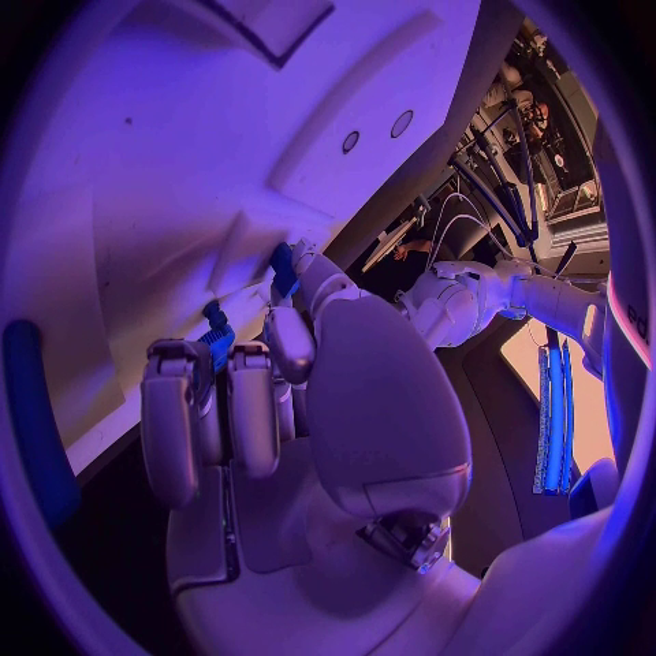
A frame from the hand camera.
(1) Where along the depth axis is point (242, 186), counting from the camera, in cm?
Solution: 6.8
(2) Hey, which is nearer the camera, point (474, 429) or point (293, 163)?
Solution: point (293, 163)
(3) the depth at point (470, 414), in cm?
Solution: 149.6
